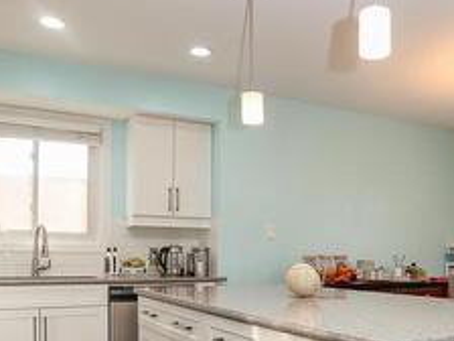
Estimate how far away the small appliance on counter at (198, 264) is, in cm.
457.8
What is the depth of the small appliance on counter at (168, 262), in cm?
454.7
